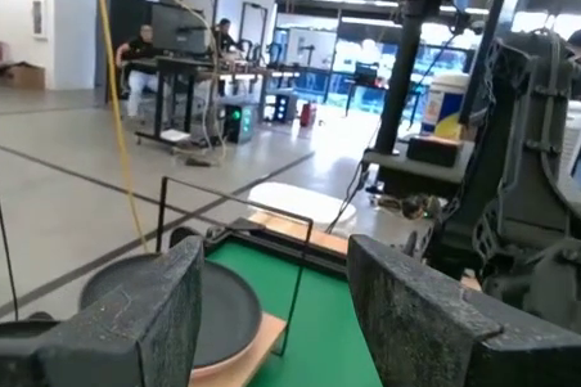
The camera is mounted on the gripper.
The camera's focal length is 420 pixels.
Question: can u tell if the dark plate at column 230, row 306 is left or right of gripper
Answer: My answer: left.

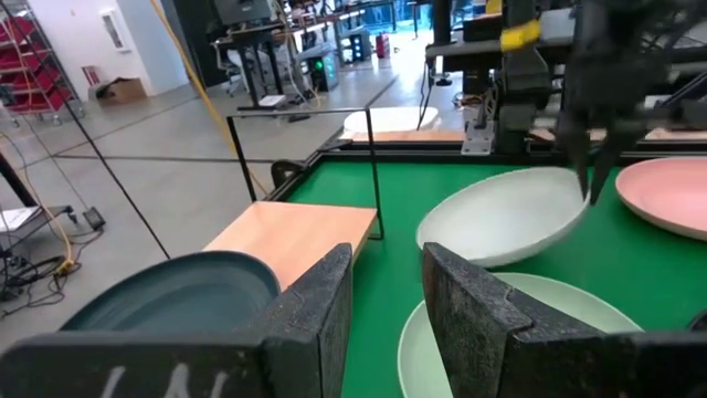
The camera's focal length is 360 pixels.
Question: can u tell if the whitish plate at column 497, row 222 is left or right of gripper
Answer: My answer: right.

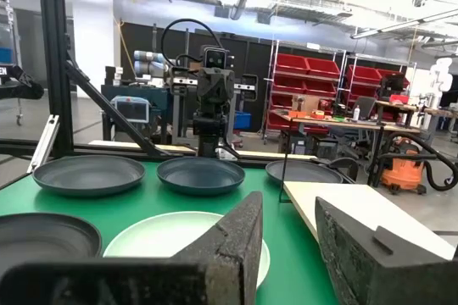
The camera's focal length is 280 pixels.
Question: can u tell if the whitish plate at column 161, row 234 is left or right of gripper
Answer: My answer: left.

